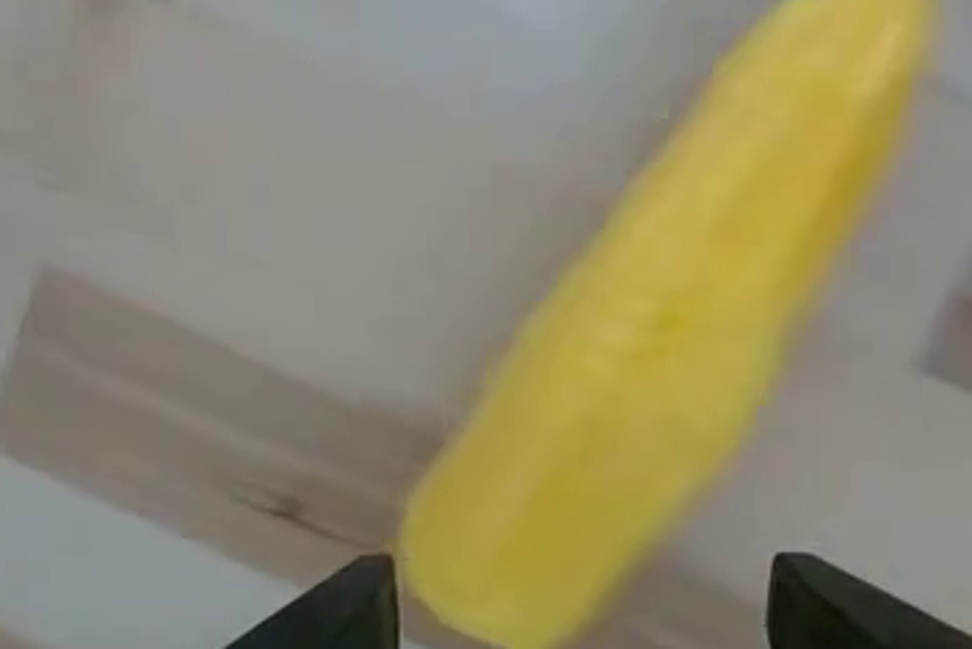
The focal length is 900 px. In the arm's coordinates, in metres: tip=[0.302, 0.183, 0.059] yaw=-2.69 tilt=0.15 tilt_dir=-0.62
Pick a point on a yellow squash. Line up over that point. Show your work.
Yellow squash: at (672, 305)
Spot straight below the gripper: (582, 524)
Gap right in the picture: about 0.013 m
Gap up in the picture: about 0.033 m
Picture right, in the arm's axes = (cos(yaw), sin(yaw)) = (cos(-2.69), sin(-2.69)) = (-0.900, -0.436)
Picture up, in the arm's axes = (-sin(yaw), cos(yaw)) = (0.436, -0.900)
Move = gap right * picture right + gap up * picture up = 0.013 * (-0.900, -0.436) + 0.033 * (0.436, -0.900) = (0.003, -0.035) m
New position = tip + move = (0.302, 0.183) + (0.003, -0.035) = (0.305, 0.148) m
Distance to move = sqrt(0.003^2 + (-0.035)^2) = 0.035 m
Lined up before the move (within 0.02 m)? 0.035 >= 0.02, so no
